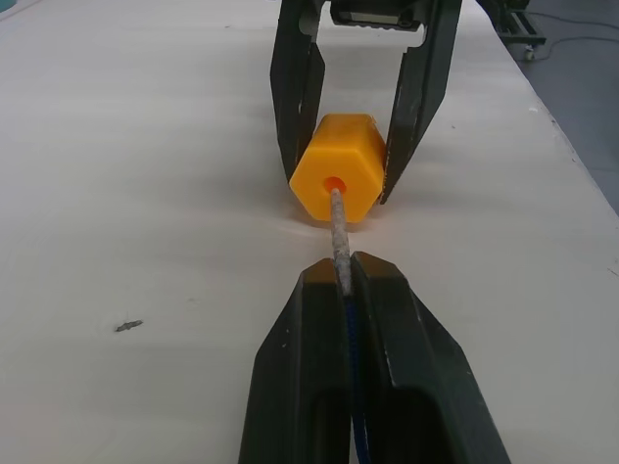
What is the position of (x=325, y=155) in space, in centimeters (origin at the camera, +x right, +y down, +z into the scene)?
(0.5, -2.4, 12.3)

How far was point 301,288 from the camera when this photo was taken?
0.08m

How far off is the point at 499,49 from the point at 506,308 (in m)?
0.21

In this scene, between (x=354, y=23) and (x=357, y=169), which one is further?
(x=354, y=23)

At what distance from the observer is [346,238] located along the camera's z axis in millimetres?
106

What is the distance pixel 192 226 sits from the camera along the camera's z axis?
139mm

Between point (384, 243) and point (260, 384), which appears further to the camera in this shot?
point (384, 243)

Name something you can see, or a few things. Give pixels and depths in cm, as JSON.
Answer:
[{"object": "small yellow-orange plastic cube", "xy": [339, 180], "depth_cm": 12.8}]

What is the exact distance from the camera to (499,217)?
141mm

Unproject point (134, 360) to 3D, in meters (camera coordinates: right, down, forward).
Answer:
(-0.048, 0.035, 0.105)

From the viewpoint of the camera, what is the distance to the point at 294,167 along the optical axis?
137 mm

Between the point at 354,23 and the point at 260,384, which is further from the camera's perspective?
the point at 354,23

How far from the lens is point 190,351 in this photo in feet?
0.35

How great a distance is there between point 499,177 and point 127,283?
0.476 feet

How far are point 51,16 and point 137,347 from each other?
1.155ft

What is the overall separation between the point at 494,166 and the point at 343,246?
0.319ft

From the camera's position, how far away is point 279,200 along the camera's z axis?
5.79 inches

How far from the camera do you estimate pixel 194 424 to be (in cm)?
9.3
